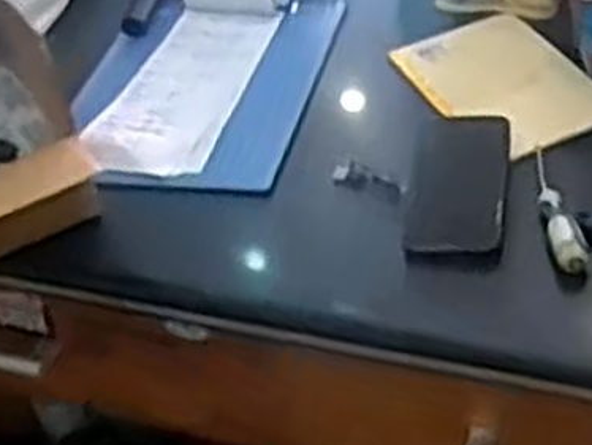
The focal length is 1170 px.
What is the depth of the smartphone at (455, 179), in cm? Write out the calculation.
Opposite edges: (455, 117), (455, 258)
Real span across the view: about 11.8 cm
Span in the image = 258 - 117 = 141 px
Distance = focal length * real span / span in the image = 1170 * 11.8 / 141 = 97.9 cm
